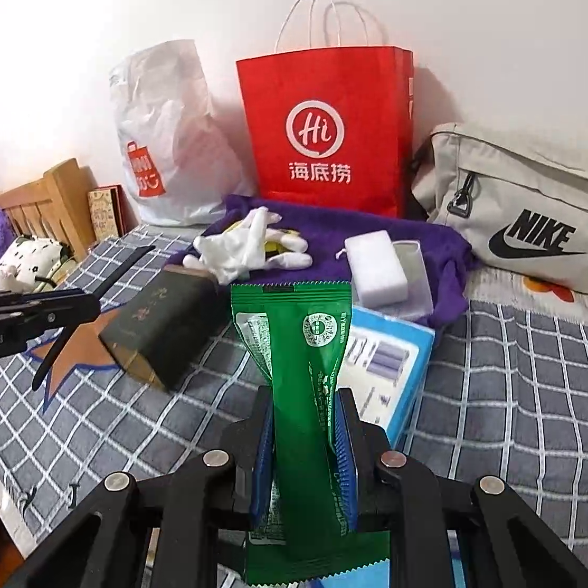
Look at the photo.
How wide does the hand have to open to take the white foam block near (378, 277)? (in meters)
0.051 m

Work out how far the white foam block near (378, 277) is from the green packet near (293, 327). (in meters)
0.204 m

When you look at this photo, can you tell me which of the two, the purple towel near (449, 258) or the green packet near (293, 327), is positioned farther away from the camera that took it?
the purple towel

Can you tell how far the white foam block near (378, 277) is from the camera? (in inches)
12.3 in

